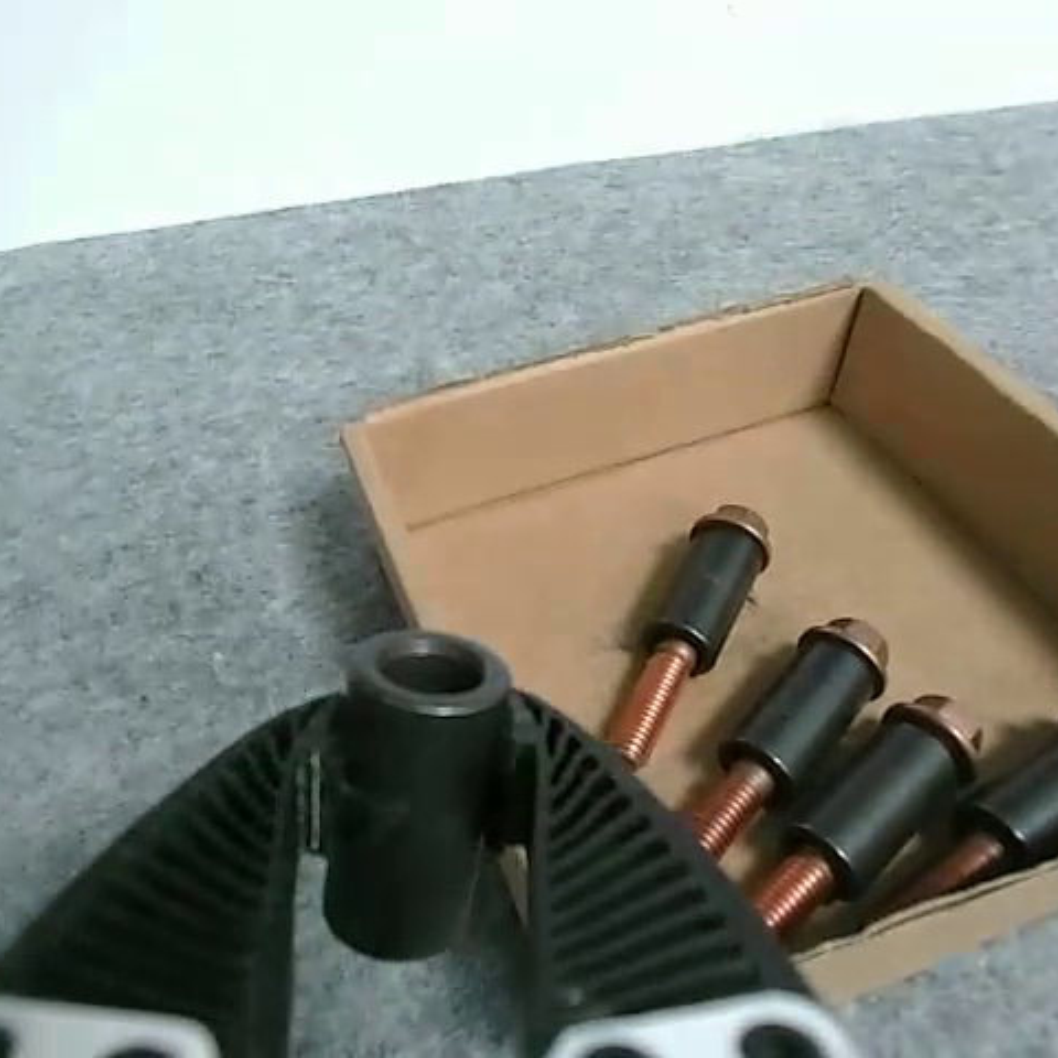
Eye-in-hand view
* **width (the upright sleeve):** 1 inch
